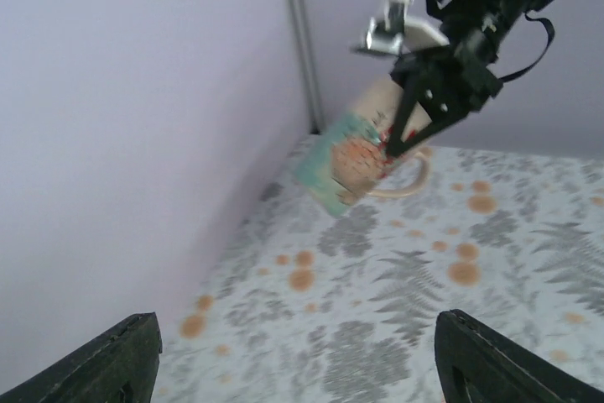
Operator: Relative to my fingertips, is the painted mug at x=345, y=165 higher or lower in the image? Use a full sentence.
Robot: The painted mug at x=345, y=165 is higher in the image.
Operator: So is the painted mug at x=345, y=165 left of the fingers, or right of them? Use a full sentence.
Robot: To reach the painted mug at x=345, y=165, the hand has to go right.
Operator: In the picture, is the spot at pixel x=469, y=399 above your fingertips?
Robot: No.
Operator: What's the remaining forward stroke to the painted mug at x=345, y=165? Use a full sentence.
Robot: For the fingertips to be even with the painted mug at x=345, y=165, the arm must advance 27 cm.
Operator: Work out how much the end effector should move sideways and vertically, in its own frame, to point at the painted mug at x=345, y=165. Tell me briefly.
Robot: The gripper should go 5 cm right and 5 cm down.
